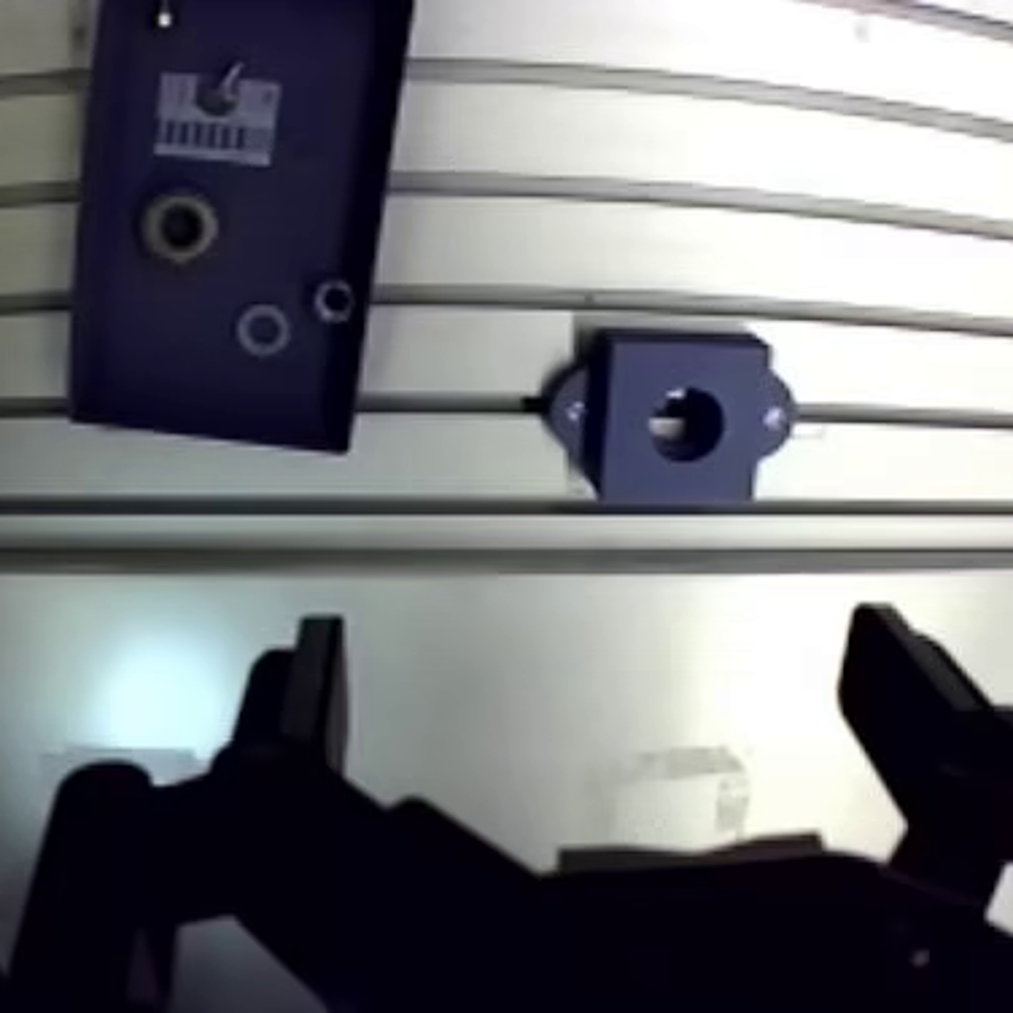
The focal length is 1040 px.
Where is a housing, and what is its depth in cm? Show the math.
Location: (629, 437)
Endpoints: (660, 506), (664, 330)
Size in pixels = sqrt((664 - 660)^2 + (506 - 330)^2) = 176 px
True size: about 8.1 cm
Depth = focal length * true size / size in pixels = 1040 * 8.1 / 176 = 47.9 cm
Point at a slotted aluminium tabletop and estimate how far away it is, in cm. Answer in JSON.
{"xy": [949, 351], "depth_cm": 46.4}
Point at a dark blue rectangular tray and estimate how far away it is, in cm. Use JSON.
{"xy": [157, 365], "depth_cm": 44.8}
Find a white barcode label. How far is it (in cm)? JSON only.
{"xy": [216, 122], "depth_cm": 40.6}
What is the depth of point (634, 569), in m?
0.499
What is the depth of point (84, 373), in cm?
43.7
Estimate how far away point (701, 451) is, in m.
0.458
